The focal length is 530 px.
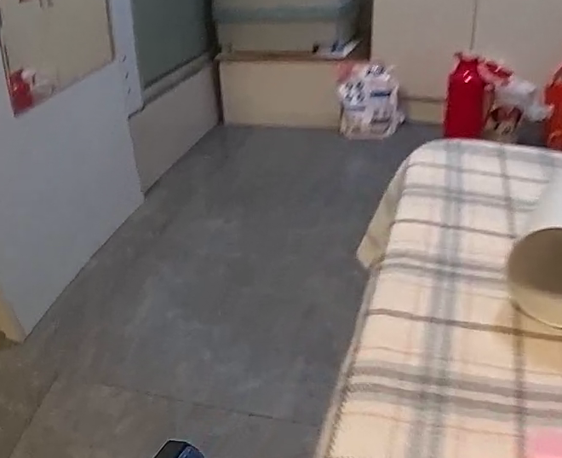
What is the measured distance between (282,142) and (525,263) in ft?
5.197

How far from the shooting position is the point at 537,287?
0.937ft

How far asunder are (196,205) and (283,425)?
2.676 feet

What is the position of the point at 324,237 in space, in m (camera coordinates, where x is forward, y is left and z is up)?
(1.305, -0.109, -0.021)

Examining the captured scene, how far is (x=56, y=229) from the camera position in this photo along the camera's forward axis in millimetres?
1202

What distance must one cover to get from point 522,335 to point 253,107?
179.0cm

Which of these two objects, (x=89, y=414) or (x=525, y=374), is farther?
(x=89, y=414)

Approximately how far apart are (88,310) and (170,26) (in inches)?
38.60

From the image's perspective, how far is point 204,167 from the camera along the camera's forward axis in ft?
5.671

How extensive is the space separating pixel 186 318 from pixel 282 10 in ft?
3.762

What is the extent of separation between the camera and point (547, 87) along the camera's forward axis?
158.7cm

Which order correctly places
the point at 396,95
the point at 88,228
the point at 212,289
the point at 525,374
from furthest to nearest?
the point at 396,95 > the point at 88,228 > the point at 212,289 > the point at 525,374

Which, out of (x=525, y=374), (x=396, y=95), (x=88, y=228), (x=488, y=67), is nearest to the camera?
(x=525, y=374)

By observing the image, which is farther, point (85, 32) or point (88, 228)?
point (88, 228)

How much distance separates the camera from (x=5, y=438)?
86.4 cm

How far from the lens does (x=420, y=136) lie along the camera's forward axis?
5.886 feet

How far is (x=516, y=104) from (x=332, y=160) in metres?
0.615

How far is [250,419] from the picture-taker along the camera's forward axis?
862 mm

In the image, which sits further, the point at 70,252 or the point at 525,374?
the point at 70,252

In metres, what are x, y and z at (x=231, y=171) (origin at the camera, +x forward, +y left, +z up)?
(1.681, 0.164, 0.186)

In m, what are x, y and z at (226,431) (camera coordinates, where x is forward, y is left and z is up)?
(0.844, 0.104, -0.336)

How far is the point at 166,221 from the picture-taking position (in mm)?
1457

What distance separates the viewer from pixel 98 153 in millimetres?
1327
